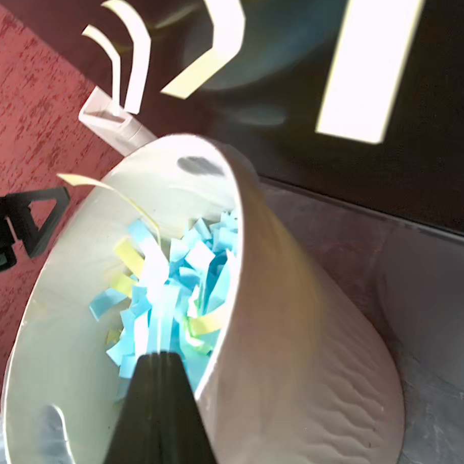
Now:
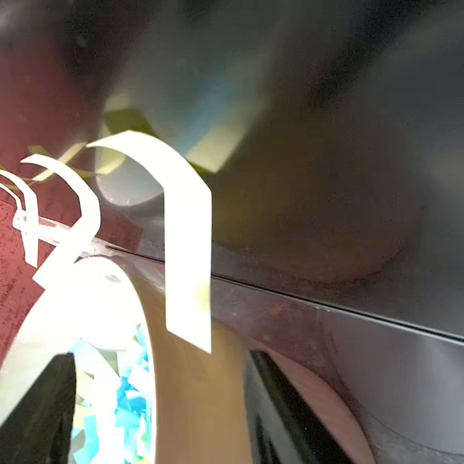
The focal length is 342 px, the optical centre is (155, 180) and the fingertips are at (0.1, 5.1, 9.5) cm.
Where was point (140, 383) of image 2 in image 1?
[199, 259]
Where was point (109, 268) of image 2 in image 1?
[195, 147]
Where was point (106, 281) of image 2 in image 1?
[178, 167]
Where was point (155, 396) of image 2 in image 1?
[244, 243]
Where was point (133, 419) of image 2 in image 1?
[185, 289]
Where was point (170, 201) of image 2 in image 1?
out of view
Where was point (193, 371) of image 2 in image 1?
[274, 241]
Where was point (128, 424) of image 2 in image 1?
[180, 292]
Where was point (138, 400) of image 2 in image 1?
[190, 277]
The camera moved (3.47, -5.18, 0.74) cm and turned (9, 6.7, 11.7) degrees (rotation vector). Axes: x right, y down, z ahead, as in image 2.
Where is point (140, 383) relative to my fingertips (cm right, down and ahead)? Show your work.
Match in image 1: (199, 259)
Lens distortion: small, but non-square pixels can throw off triangulation
Depth ~ 29.6 cm
Right of the camera ~ -1.3 cm
Down from the camera ~ 16.4 cm
Offset = (right, down, depth) - fingertips = (-1.3, 16.4, 29.6) - (0.1, 5.1, 9.5) = (-1.4, 11.3, 20.1) cm
Would the fingertips close on that exact spot? no
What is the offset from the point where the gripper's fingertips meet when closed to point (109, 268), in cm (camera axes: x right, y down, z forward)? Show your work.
Match in image 1: (195, 147)
Lens distortion: small, but non-square pixels can throw off triangulation
Depth ~ 29.8 cm
Right of the camera ~ -4.0 cm
Down from the camera ~ 7.1 cm
Offset = (right, down, depth) - fingertips = (-4.0, 7.1, 29.8) - (0.1, 5.1, 9.5) = (-4.1, 2.0, 20.3) cm
Would the fingertips close on that exact spot? no
